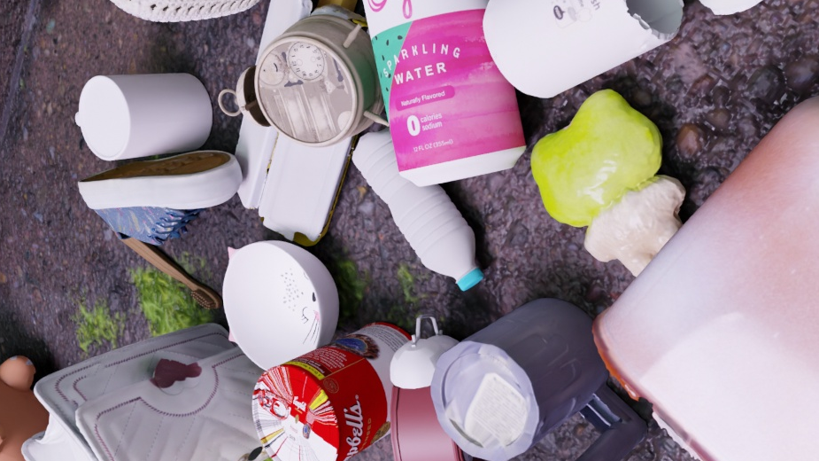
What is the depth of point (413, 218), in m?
0.58
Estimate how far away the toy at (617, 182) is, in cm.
51.7
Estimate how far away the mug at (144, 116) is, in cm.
75.1
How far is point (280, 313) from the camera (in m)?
0.67
